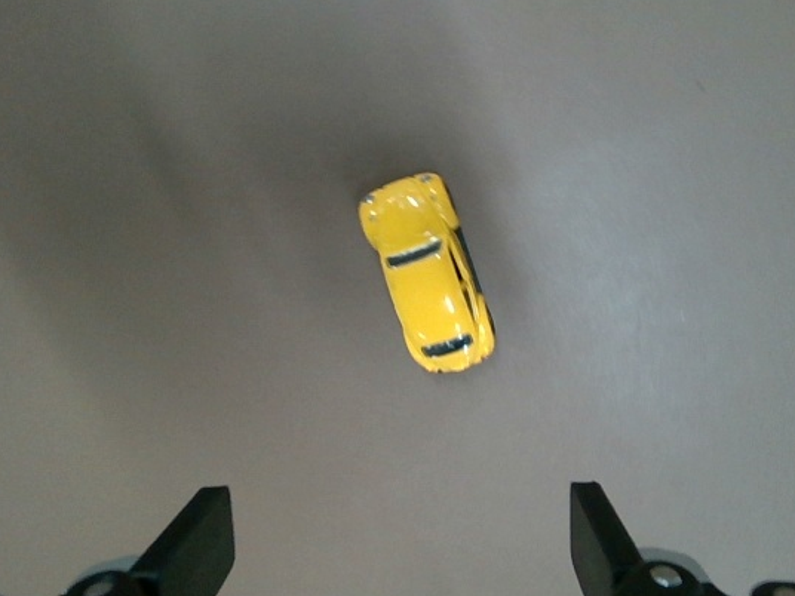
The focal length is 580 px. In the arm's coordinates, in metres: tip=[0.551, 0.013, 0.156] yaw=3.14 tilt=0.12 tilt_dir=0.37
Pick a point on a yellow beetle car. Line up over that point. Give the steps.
Yellow beetle car: pixel (410, 217)
Going straight down, the gripper lands at: (444, 361)
Error right in the picture ≈ -0.016 m
Error up in the picture ≈ 0.073 m
Picture right, in the arm's axes = (cos(yaw), sin(yaw)) = (cos(3.14), sin(3.14)) = (-1.000, 0.002)
Picture up, in the arm's axes = (-sin(yaw), cos(yaw)) = (-0.002, -1.000)
Move = error right × picture right + error up × picture up = -0.016 × (-1.000, 0.002) + 0.073 × (-0.002, -1.000) = (0.016, -0.073) m
Target = tip + move = (0.551, 0.013) + (0.016, -0.073) = (0.567, -0.060) m
Distance to move = √(0.016² + (-0.073)²) = 0.075 m
Already lined up (within 0.02 m)? 0.075 ≥ 0.02, so no
